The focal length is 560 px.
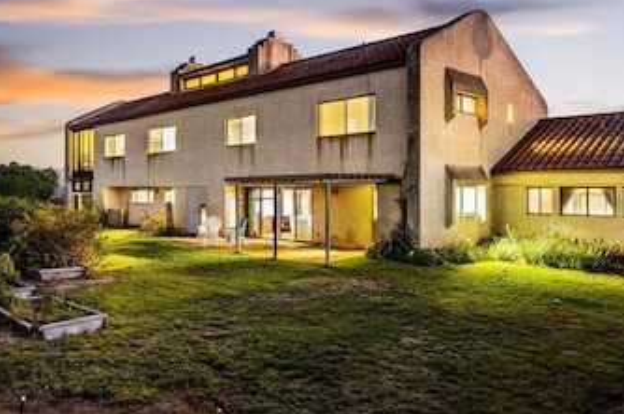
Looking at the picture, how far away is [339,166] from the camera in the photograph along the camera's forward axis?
2023 centimetres

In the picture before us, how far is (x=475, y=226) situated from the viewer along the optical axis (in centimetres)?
2027

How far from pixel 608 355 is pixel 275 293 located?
646 centimetres

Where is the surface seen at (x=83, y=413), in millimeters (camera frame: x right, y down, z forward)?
(-2470, 2210, 6009)

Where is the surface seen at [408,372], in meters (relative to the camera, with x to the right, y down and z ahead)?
(1.23, 2.14, 7.53)

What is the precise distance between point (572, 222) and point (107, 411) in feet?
55.1

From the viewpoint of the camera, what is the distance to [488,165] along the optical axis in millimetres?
21017

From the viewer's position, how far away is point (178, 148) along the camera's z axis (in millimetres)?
27018

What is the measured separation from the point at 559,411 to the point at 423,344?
2696 millimetres

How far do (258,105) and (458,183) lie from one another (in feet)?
28.4

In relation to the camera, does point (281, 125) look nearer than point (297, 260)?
No

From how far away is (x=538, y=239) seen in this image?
61.8 feet

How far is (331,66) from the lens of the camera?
21.4 metres

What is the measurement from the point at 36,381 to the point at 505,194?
17860 millimetres

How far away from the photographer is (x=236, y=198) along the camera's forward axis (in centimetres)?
2431

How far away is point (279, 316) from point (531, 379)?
15.0ft

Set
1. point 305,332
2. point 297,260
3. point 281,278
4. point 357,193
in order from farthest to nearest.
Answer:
1. point 357,193
2. point 297,260
3. point 281,278
4. point 305,332

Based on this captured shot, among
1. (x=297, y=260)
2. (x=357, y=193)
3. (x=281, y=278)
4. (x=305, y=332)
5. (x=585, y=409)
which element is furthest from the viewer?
(x=357, y=193)

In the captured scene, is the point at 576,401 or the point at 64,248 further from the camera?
the point at 64,248

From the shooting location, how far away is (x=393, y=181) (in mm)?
18584

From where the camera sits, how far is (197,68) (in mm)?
31677

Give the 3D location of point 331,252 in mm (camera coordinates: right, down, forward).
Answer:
(637, 1563, 19830)
